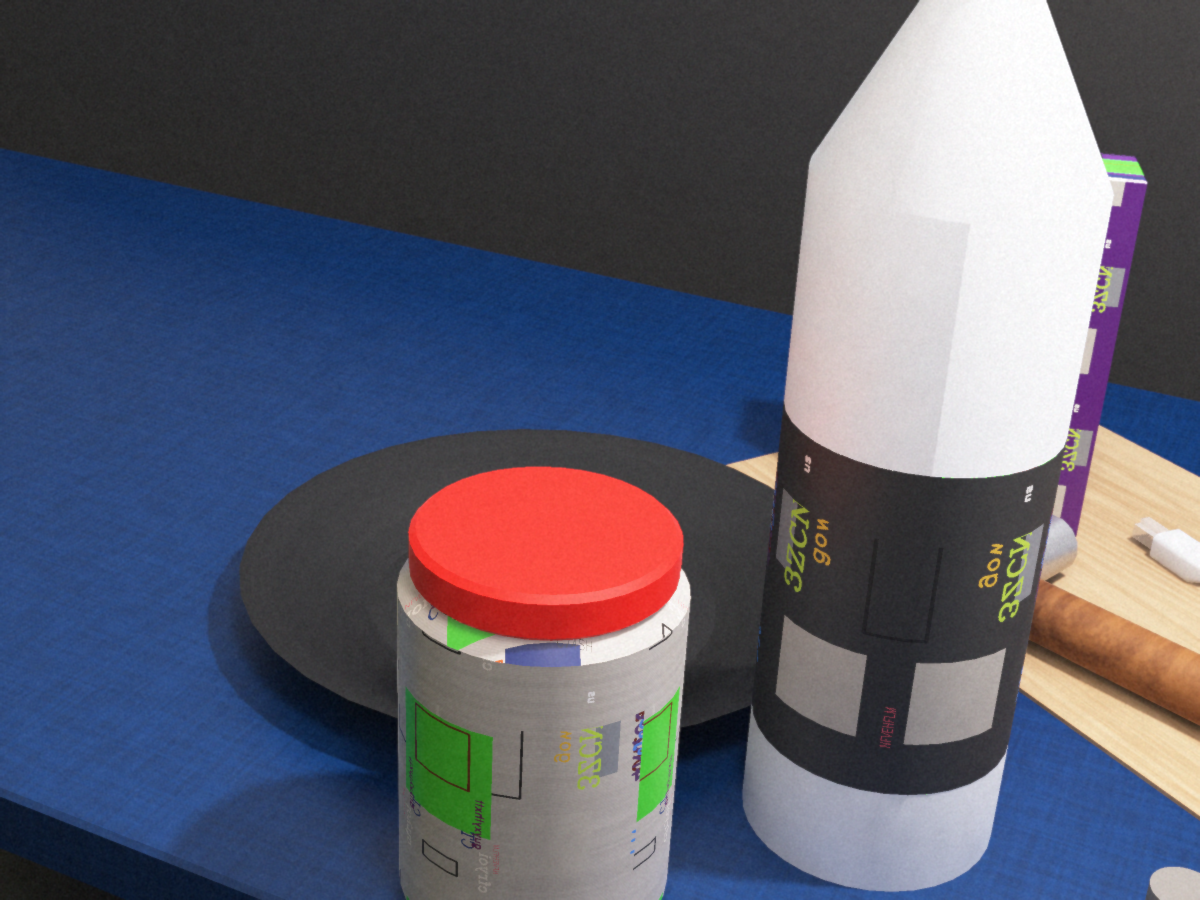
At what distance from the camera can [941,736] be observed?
528mm

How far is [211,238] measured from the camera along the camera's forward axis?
1092 mm

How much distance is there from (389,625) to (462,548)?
8.26 inches

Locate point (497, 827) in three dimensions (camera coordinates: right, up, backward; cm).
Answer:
(-3.0, -11.0, -48.8)

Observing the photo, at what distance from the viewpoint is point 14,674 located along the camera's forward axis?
0.641 meters

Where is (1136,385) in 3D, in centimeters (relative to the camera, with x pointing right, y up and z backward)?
(34.3, 4.1, -106.4)

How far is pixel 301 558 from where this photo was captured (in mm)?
699

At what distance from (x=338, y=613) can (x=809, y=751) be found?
0.222 m

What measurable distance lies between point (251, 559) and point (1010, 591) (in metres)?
0.317

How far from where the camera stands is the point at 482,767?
48.0cm

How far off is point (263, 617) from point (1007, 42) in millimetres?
354

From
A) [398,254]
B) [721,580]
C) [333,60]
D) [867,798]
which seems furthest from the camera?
[333,60]

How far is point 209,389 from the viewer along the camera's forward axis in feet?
2.894

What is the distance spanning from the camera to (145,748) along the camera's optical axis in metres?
0.604

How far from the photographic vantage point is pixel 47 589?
69.7 centimetres

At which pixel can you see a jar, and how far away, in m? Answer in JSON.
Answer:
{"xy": [539, 689], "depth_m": 0.465}

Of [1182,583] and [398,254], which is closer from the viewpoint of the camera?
[1182,583]

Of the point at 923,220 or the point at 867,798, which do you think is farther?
the point at 867,798
